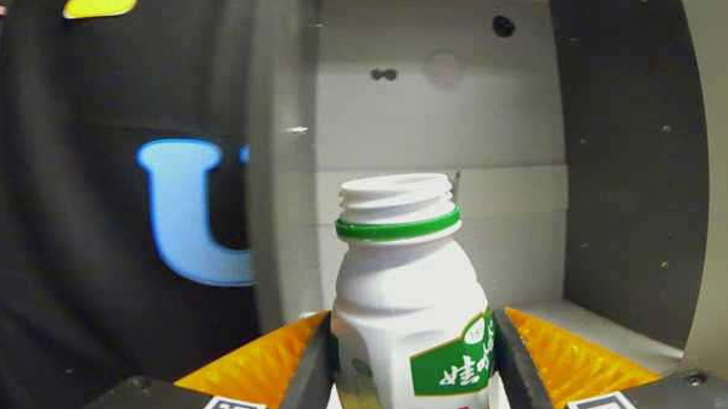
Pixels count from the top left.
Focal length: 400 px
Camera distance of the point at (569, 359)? 98 mm
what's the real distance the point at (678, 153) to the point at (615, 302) 241 mm
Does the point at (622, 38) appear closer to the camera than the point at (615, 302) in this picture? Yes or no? yes
